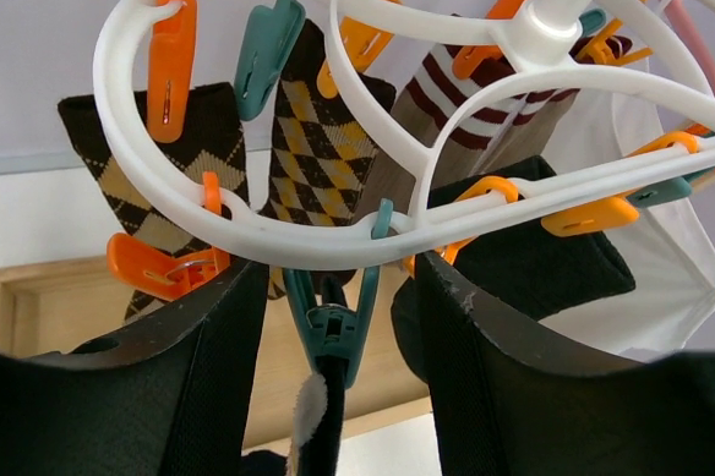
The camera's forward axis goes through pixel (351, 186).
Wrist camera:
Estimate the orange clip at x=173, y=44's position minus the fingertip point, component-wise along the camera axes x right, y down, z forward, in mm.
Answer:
(-56, -67, 10)
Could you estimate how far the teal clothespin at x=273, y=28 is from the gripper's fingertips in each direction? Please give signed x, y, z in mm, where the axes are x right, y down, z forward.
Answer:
(-27, -83, 42)
